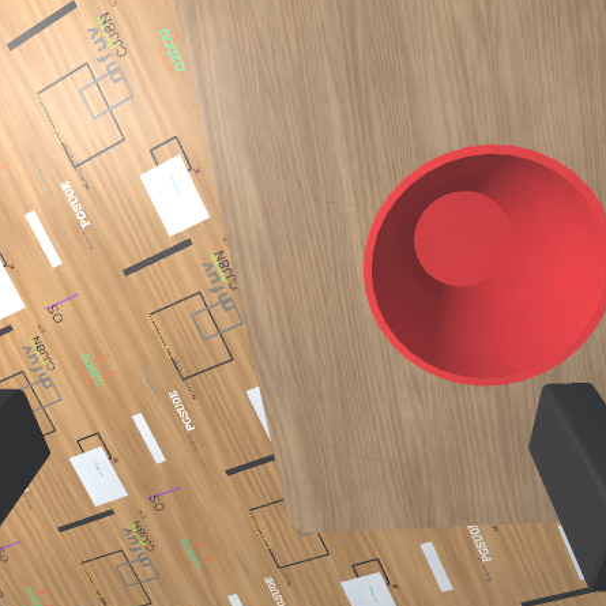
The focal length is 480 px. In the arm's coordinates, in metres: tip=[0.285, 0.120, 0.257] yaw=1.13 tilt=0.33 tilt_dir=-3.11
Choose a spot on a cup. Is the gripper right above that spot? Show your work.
Cup: pixel (489, 264)
Where the gripper would land: (378, 267)
Offset right in the image ≈ 0.063 m
Offset up in the image ≈ 0.003 m
Image right, in the arm's axes = (cos(yaw), sin(yaw)) = (cos(1.13), sin(1.13)) = (0.427, 0.904)
Image up, in the arm's axes = (-sin(yaw), cos(yaw)) = (-0.904, 0.427)
Move = offset right × image right + offset up × image up = 0.063 × (0.427, 0.904) + 0.003 × (-0.904, 0.427) = (0.024, 0.058) m
New position = tip + move = (0.285, 0.120) + (0.024, 0.058) = (0.309, 0.178) m
Distance to move = √(0.024² + 0.058²) = 0.063 m
Lined up (within 0.02 m)? 0.063 ≥ 0.02, so no
